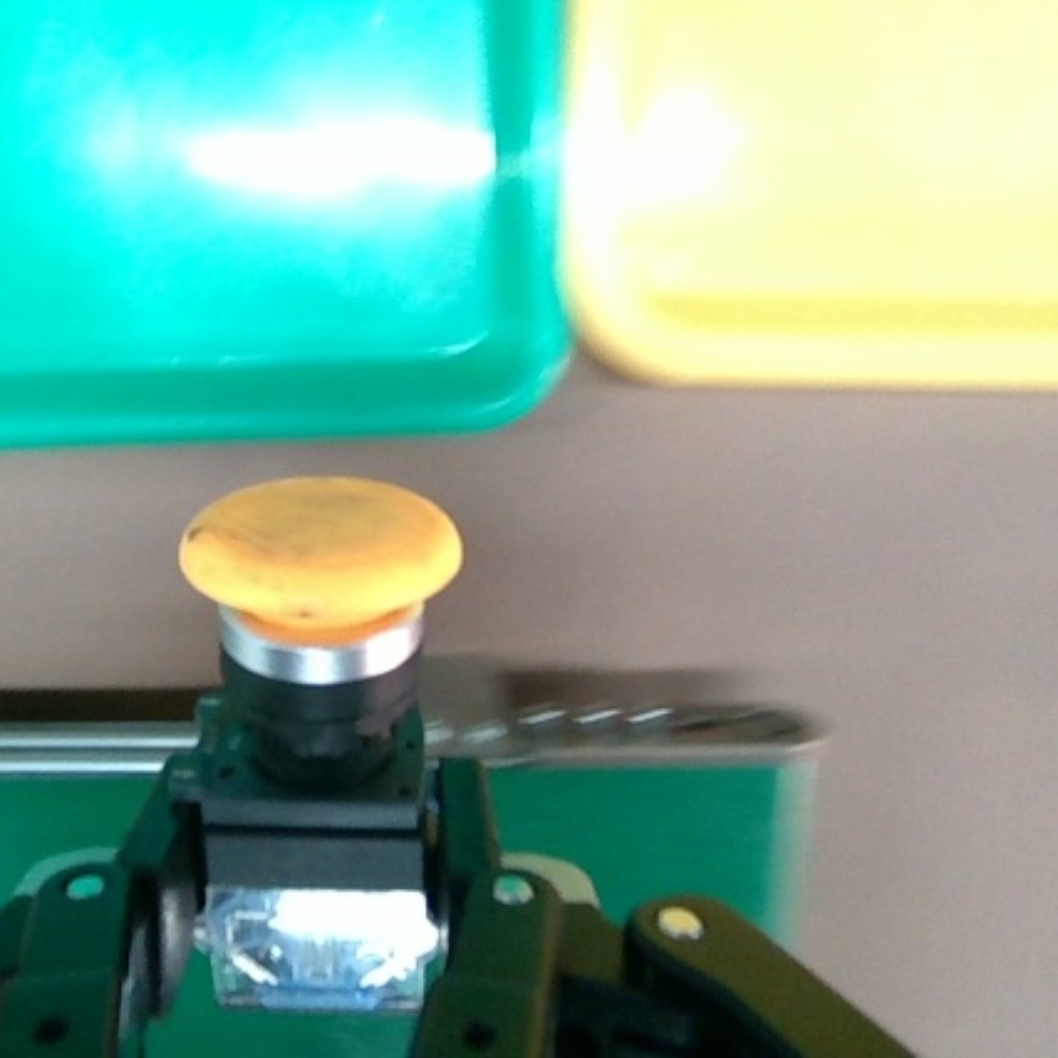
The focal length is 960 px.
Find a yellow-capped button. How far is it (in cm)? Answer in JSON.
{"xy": [323, 561], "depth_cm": 13.2}
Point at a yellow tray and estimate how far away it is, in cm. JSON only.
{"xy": [873, 135], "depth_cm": 28.7}
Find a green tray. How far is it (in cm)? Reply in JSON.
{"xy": [85, 154], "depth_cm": 28.7}
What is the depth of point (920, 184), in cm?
29.0
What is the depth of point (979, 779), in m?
0.331
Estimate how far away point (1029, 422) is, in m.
0.306
